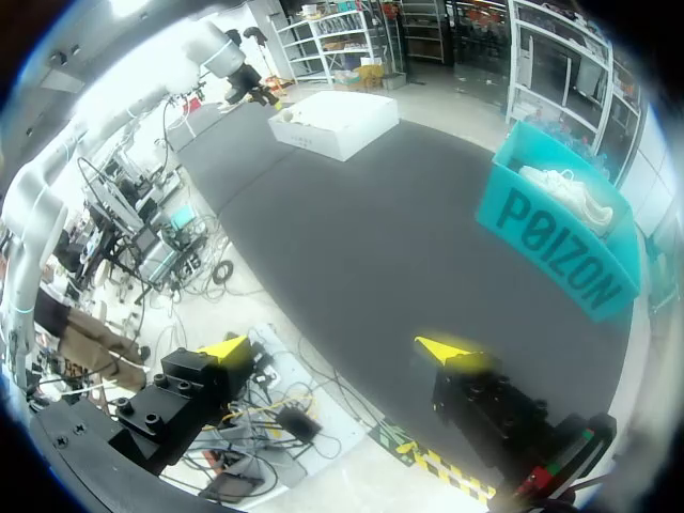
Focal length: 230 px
Input: which is nearer, the spot at pixel (321, 353) or the spot at pixel (479, 195)
Output: The spot at pixel (321, 353).
Input: which is nearer, the spot at pixel (191, 167) or the spot at pixel (323, 425)
Output: The spot at pixel (323, 425).
Input: which is nearer, the spot at pixel (263, 76) or the spot at pixel (168, 341)
Output: The spot at pixel (168, 341).
Input: Using depth, how far is the spot at pixel (479, 195) from the spot at pixel (263, 76)? (Unit: inches)
Output: 202.0 inches.
Input: how far away is the spot at pixel (191, 167) from the spot at pixel (321, 353)
(Unit: inches)
Output: 45.2 inches.
Input: The spot at pixel (418, 325) — depth? (Unit: inches)
Output: 13.6 inches.
Input: Say how far the spot at pixel (168, 341) is from the spot at pixel (418, 325). (Unit: inches)
Output: 73.4 inches.
